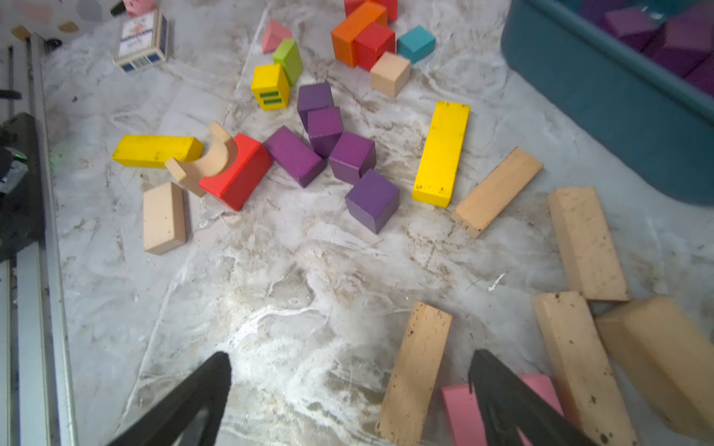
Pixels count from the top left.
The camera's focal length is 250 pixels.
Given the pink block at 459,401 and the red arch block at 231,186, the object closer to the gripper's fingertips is the pink block.
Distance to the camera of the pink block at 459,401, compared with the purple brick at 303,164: closer.
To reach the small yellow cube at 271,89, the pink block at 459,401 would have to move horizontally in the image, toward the left.
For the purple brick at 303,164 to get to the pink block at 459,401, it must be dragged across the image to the right.
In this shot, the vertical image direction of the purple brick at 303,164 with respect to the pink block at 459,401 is up.
